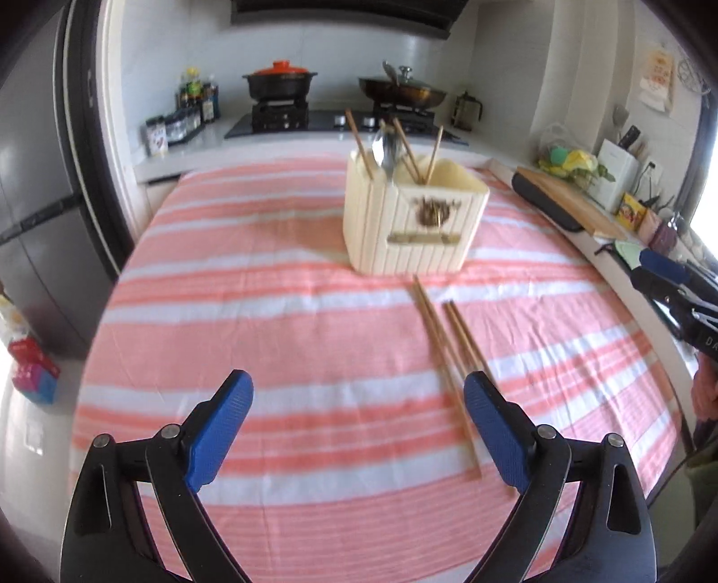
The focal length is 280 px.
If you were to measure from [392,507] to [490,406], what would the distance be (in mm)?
153

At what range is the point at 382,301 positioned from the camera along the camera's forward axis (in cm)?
32.1

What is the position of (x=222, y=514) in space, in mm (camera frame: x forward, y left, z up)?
(146, 104, -169)

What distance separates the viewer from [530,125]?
0.723m

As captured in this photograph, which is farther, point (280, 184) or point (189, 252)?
point (280, 184)

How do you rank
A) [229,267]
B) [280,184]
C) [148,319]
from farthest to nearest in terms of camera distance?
[280,184], [229,267], [148,319]

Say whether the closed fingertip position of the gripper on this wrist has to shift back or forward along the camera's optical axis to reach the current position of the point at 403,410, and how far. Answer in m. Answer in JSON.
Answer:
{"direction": "forward", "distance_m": 0.101}

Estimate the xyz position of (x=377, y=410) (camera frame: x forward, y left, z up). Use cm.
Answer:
(23.0, -1.8, -10.0)

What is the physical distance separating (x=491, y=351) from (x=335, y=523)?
237 millimetres

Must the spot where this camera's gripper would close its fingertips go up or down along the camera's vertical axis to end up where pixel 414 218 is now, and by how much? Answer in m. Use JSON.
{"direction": "up", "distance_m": 0.121}

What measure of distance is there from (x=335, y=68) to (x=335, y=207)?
0.909 m

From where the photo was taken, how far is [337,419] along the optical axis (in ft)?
0.724

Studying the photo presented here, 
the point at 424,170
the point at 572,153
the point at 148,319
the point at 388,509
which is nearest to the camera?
the point at 388,509

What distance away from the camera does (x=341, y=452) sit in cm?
20.0

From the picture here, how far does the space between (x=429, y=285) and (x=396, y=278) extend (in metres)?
0.042

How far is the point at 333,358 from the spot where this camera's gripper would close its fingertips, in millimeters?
136

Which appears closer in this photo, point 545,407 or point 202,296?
point 545,407

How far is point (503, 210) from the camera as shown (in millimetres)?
544

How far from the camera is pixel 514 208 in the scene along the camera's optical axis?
1.878ft

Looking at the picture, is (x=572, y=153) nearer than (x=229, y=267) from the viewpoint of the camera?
No

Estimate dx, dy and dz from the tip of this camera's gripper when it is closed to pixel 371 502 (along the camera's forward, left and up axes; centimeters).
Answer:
(4.2, -1.2, -12.5)

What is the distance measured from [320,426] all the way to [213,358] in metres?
0.125

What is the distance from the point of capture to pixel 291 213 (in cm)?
43.4

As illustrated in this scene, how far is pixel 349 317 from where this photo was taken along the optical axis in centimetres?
29.9

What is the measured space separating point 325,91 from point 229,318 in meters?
1.118

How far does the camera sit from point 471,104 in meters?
0.946

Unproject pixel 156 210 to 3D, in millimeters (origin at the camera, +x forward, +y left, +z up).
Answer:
(606, 563, 245)
